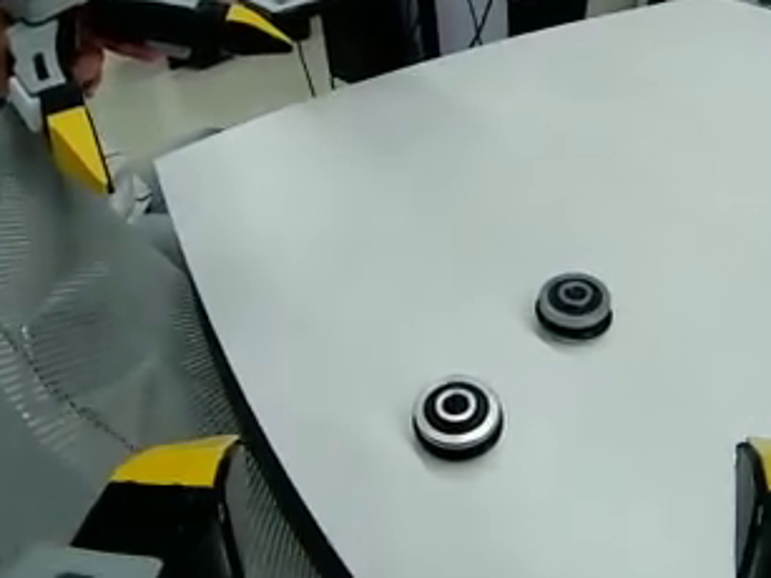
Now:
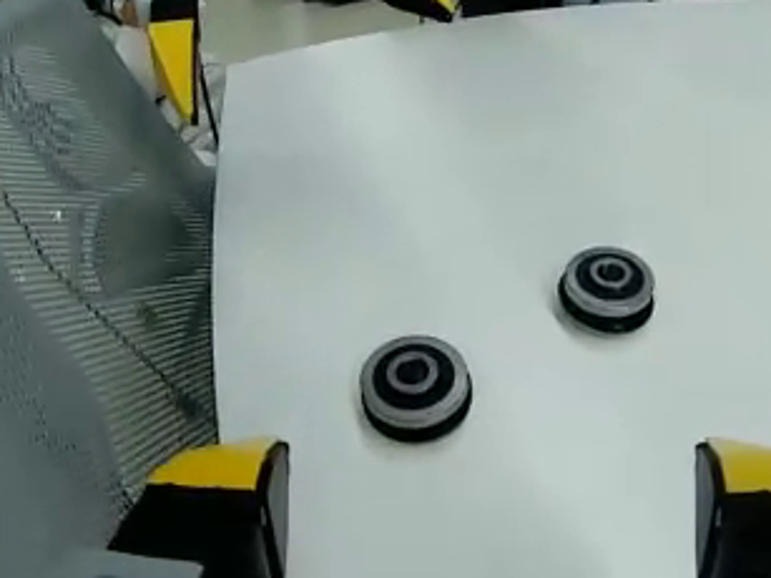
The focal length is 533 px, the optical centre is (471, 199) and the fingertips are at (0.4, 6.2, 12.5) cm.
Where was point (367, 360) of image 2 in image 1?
[415, 399]
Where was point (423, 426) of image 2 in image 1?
[470, 446]
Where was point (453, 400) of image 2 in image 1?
[491, 422]
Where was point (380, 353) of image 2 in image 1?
[425, 392]
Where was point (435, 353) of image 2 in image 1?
[469, 387]
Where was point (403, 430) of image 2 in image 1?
[453, 452]
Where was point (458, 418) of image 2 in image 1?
[495, 436]
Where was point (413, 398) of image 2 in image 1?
[459, 425]
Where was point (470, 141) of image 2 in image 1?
[411, 201]
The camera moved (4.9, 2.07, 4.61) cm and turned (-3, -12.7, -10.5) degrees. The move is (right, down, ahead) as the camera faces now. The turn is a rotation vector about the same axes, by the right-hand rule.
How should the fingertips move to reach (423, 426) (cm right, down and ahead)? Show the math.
In image 1: (470, 446)
Lens distortion: large, but it has little effect on this depth
Without the rotation = (470, 446) rotated by (3, 12.7, 10.5) degrees = (545, 423)
Shift in x = 545 − 423 = 122 px
Pixels from centre = 545 − 471 = 74 px
Depth = (focal length × move right − pixels from centre × move ahead) ÷ shift = (533 × 4.9 − 74 × 4.61) ÷ 122 = (2611.7 − 341.14) ÷ 122 = 2270.56 ÷ 122 = 18.6 cm
Right of the camera ≈ -1.8 cm
Down from the camera ≈ 8.5 cm
From the fingertips = (right, down, depth) − fingertips = (-1.8, 8.5, 18.6) − (0.4, 6.2, 12.5) = (-2.2, 2.3, 6.1) cm
Between the fingers? no
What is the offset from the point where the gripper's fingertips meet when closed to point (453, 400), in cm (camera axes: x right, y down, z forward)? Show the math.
In image 1: (491, 422)
Lens distortion: small
Without the rotation = (491, 422) rotated by (3, 12.7, 10.5) degrees = (571, 406)
Shift in x = 571 − 453 = 118 px
Pixels from centre = 571 − 471 = 100 px
Depth = (focal length × move right − pixels from centre × move ahead) ÷ shift = (533 × 4.9 − 100 × 4.61) ÷ 118 = (2611.7 − 461) ÷ 118 = 2150.7 ÷ 118 = 18.2 cm
Right of the camera ≈ -0.6 cm
Down from the camera ≈ 7.2 cm
From the fingertips = (right, down, depth) − fingertips = (-0.6, 7.2, 18.2) − (0.4, 6.2, 12.5) = (-1.0, 1.0, 5.7) cm
Between the fingers? no
